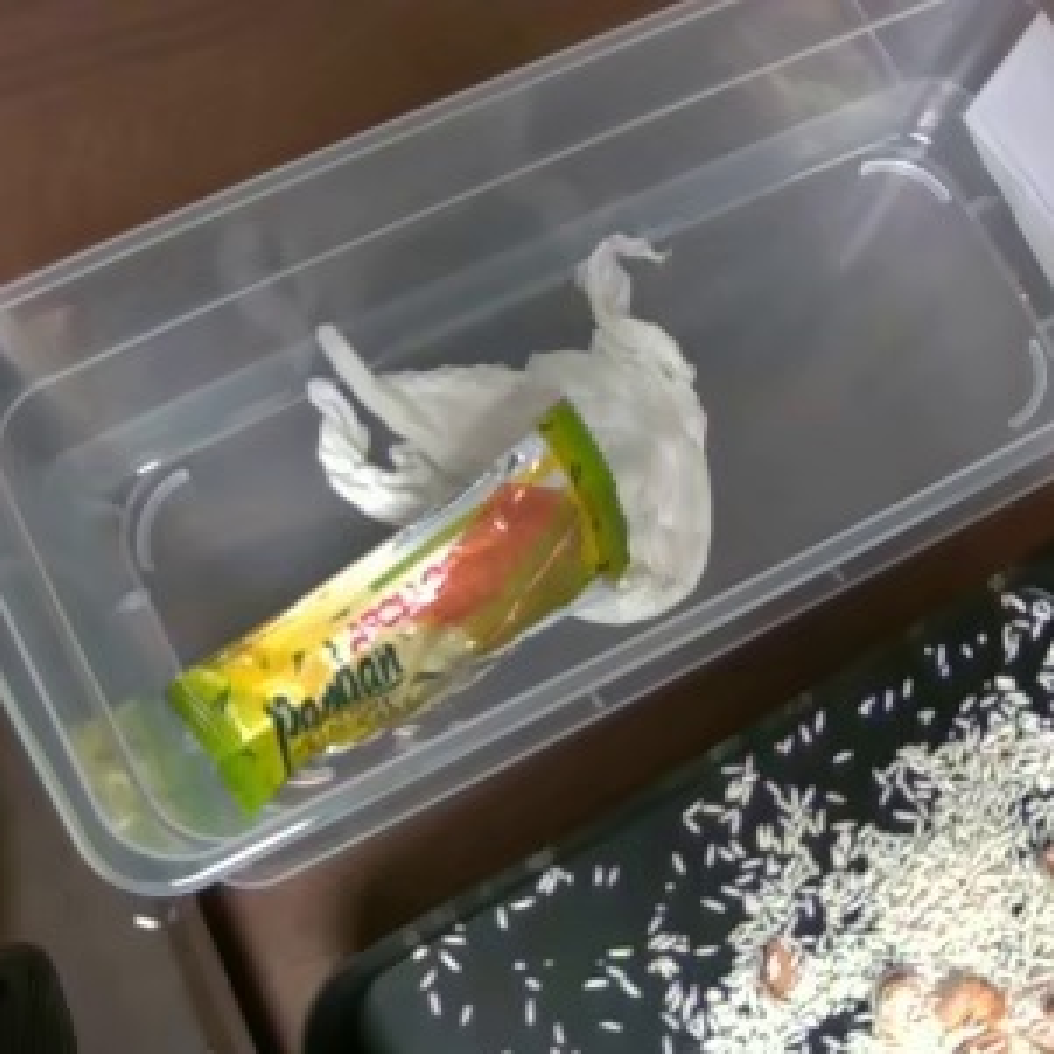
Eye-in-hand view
the snack wrapper at pixel (379, 646)_width (inches) = 1.7
the snack wrapper at pixel (379, 646) length estimate (inches) = 5.1
the snack wrapper at pixel (379, 646) distance from viewpoint (inches) = 12.2
